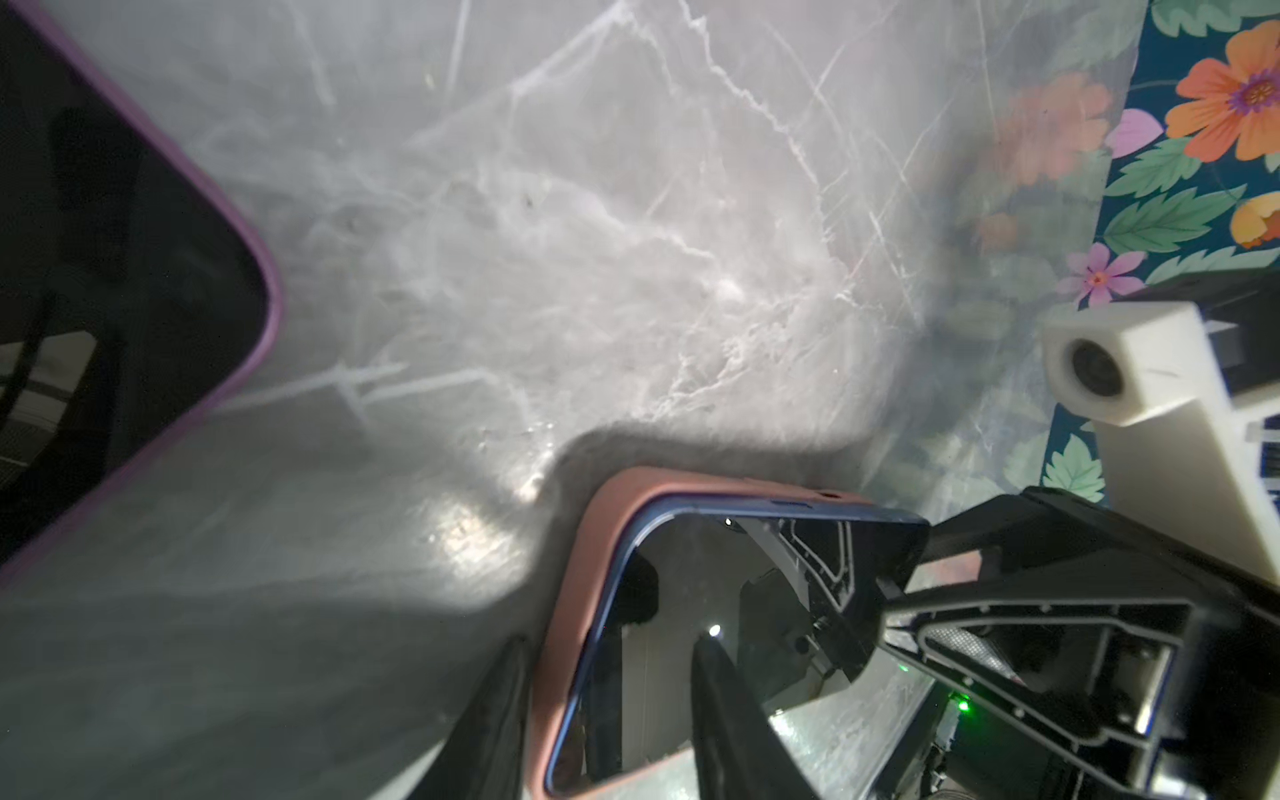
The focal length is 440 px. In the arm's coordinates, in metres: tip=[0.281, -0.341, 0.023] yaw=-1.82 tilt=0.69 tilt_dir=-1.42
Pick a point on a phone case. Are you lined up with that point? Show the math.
Phone case: at (572, 589)
Spot straight below the gripper: (610, 661)
Error right in the picture ≈ -0.006 m
Error up in the picture ≈ 0.016 m
Picture right, in the arm's axes = (cos(yaw), sin(yaw)) = (cos(-1.82), sin(-1.82)) = (-0.247, -0.969)
Picture up, in the arm's axes = (-sin(yaw), cos(yaw)) = (0.969, -0.247)
Move = error right × picture right + error up × picture up = -0.006 × (-0.247, -0.969) + 0.016 × (0.969, -0.247) = (0.017, 0.002) m
Target = tip + move = (0.281, -0.341) + (0.017, 0.002) = (0.298, -0.339) m
Distance to move = √(0.017² + 0.002²) = 0.017 m
Lined up (within 0.02 m)? 0.017 < 0.02, so yes
